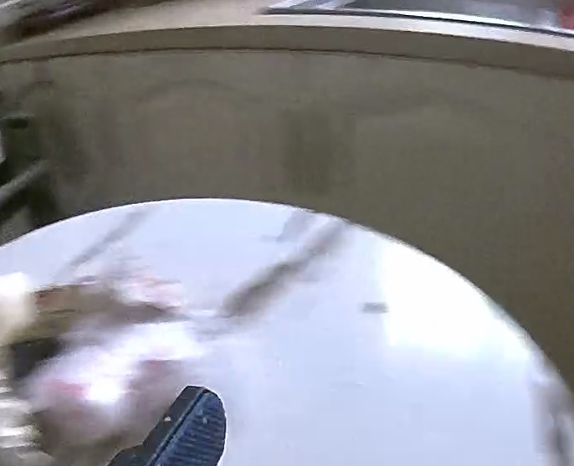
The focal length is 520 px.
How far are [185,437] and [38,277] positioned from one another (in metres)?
0.332

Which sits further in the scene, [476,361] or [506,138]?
[506,138]

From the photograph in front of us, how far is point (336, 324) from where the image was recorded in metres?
0.313

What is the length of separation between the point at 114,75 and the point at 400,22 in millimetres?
544

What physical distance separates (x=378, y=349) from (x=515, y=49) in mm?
465

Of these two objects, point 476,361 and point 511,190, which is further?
point 511,190

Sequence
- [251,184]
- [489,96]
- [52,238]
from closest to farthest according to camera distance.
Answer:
[52,238], [489,96], [251,184]

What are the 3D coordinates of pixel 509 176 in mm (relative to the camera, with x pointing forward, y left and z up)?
(672, -292, 77)

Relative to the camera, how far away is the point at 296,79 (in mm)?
762

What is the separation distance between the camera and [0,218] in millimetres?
1001

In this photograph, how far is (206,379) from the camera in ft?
0.950

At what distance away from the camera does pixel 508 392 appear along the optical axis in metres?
0.249

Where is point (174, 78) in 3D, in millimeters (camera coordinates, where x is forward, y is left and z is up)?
(876, 199, 254)

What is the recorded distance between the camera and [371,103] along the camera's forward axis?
28.45 inches

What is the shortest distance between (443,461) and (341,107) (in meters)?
0.594

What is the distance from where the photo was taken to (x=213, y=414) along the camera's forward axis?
0.389 ft

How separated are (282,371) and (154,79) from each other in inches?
28.98

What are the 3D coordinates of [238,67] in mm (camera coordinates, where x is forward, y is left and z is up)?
(802, 82, 249)

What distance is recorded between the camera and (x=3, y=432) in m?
0.268

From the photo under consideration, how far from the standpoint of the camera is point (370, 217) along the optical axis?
2.693ft

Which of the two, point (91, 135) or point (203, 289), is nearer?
point (203, 289)

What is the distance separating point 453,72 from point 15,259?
54.0 centimetres

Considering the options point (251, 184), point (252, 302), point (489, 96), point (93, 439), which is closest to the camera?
point (93, 439)
